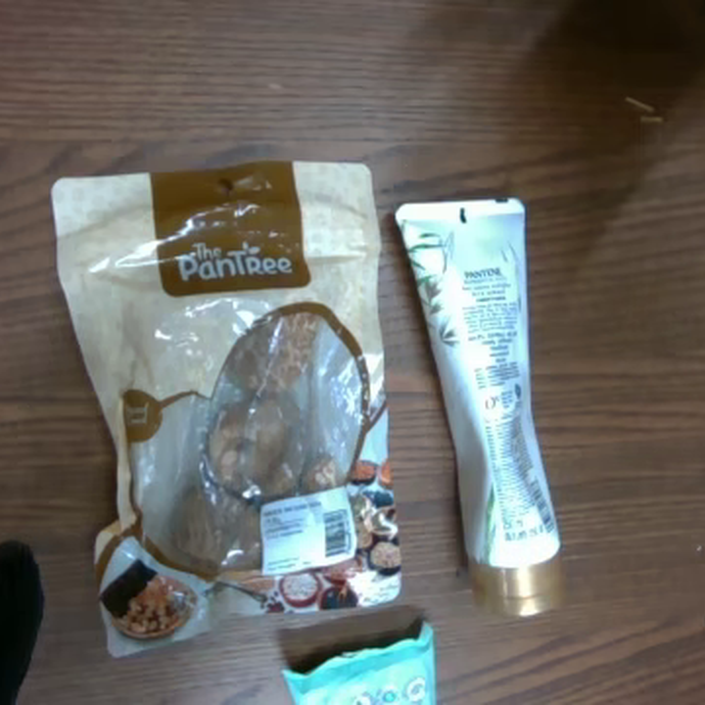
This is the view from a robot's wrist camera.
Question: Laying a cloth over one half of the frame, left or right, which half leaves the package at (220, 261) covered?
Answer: Left

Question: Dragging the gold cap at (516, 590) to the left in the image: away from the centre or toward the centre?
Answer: Toward the centre

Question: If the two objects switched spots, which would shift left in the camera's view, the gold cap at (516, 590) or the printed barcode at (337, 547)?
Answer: The gold cap

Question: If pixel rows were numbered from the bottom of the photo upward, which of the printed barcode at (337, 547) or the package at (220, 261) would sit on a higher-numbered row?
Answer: The package

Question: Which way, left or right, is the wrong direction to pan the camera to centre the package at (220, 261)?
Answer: Right

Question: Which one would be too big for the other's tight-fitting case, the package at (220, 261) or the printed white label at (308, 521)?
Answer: The package

